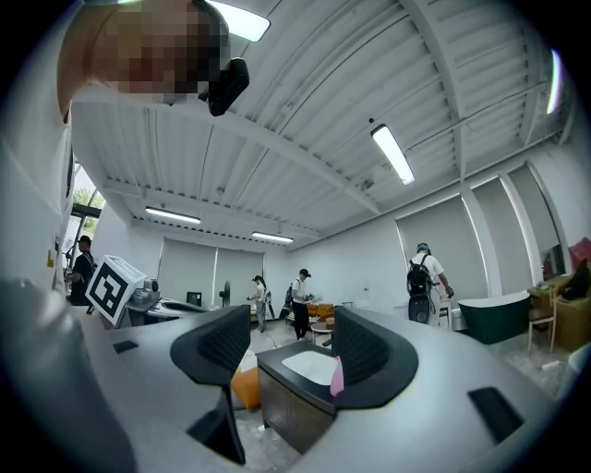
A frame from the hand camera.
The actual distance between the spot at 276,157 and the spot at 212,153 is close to 0.85 m.
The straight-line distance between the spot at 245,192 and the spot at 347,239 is 2.83 m.
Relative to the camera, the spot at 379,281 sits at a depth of 2.82 m.
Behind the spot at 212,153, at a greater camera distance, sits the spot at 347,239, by 2.18 m.
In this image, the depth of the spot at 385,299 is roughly 2.60 m.
